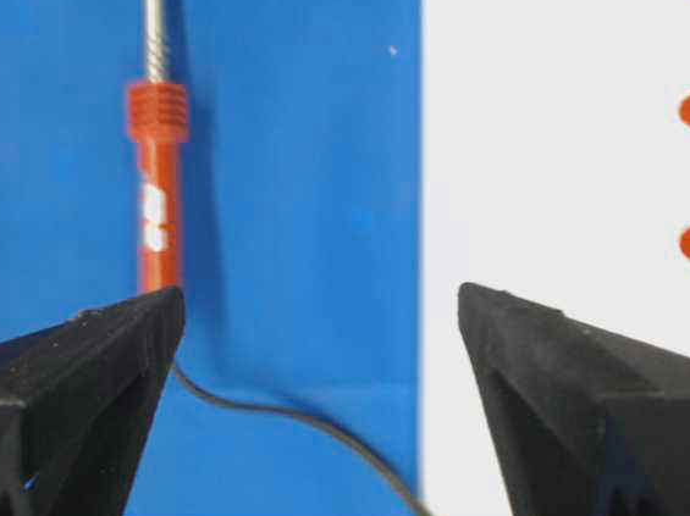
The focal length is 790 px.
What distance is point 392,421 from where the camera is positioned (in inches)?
14.42

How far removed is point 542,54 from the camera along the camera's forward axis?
371mm

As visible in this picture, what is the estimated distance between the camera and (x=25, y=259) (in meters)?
0.35

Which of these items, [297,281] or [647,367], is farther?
[297,281]

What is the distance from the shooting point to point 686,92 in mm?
373

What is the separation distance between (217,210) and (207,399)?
0.09m

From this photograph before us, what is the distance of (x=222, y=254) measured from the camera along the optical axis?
1.175ft

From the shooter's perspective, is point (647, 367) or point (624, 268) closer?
point (647, 367)

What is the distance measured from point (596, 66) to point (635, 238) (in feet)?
0.27

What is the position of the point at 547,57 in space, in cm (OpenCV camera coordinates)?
(9.4, -9.3, 37.2)

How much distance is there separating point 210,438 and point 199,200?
0.354ft

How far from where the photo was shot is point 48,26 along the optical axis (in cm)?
35.3

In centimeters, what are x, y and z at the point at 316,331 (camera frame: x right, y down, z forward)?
(-1.3, 3.4, 36.3)

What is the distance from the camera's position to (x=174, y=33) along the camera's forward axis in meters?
0.36

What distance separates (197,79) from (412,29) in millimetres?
101

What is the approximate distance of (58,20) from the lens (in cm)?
35.4

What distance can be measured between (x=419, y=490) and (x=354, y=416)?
0.153 ft

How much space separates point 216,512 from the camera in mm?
356

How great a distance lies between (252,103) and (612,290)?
0.19 metres

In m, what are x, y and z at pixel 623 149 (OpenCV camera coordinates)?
(0.130, -0.051, 0.373)

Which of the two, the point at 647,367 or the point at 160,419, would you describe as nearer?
the point at 647,367
